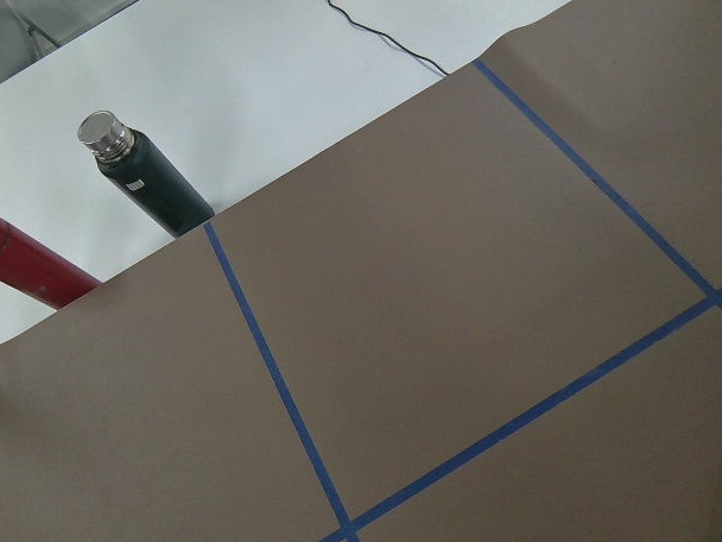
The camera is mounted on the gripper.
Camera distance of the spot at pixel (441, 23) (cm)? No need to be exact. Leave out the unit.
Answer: 90
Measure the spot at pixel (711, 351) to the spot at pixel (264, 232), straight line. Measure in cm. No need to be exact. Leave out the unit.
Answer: 48
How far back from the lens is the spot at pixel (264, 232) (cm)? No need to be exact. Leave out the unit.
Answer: 67
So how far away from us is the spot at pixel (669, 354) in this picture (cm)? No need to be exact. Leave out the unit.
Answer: 50
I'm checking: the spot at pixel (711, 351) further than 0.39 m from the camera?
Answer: yes
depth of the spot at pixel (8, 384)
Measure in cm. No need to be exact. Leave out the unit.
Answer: 66
